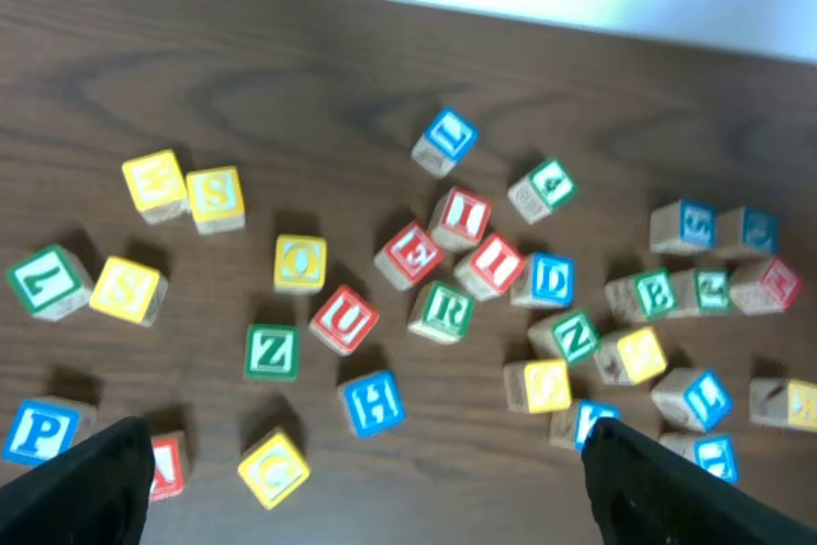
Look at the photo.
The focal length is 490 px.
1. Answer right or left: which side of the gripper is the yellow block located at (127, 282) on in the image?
left
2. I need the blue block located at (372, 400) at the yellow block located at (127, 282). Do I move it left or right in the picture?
left
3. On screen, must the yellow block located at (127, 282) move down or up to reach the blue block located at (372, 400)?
down
